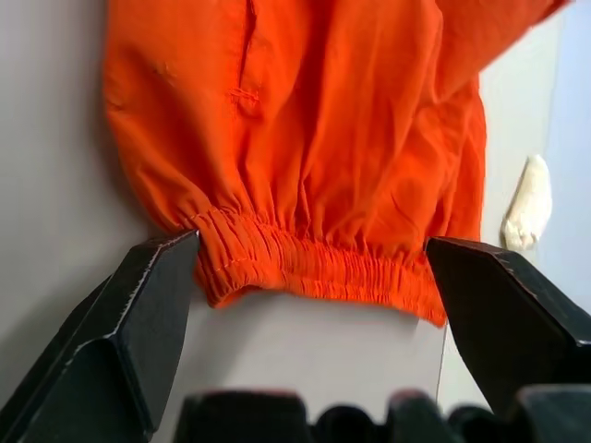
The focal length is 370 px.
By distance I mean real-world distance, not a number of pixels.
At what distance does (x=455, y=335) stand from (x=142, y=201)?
86 millimetres

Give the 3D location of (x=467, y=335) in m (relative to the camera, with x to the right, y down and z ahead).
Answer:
(0.041, 0.027, 0.083)

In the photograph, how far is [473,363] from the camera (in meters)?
0.083

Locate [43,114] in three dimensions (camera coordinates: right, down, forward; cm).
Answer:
(-5.6, -2.4, 8.2)

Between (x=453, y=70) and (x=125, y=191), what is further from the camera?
(x=453, y=70)

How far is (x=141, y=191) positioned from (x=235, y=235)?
0.028m

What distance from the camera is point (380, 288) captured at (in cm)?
16.0

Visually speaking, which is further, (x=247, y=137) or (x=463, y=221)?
(x=463, y=221)

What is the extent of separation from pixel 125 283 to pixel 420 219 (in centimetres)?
13.7

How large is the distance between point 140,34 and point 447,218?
167mm

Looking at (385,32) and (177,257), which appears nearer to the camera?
(177,257)

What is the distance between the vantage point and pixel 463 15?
172 millimetres

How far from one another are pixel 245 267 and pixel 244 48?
0.064 metres

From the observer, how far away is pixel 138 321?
63 millimetres

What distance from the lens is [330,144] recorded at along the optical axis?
0.130 metres

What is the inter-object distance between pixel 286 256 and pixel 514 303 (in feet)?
0.233

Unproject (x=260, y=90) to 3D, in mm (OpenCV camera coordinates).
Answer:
(-9, -39, 111)

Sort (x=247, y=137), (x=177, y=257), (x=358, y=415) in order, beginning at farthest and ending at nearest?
(x=247, y=137)
(x=177, y=257)
(x=358, y=415)

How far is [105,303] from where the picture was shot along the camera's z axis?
2.45 inches

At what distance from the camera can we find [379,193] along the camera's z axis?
14.5 centimetres

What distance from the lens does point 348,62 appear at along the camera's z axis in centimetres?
12.9

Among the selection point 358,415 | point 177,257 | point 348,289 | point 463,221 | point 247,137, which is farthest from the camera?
point 463,221

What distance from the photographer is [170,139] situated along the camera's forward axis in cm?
9.3
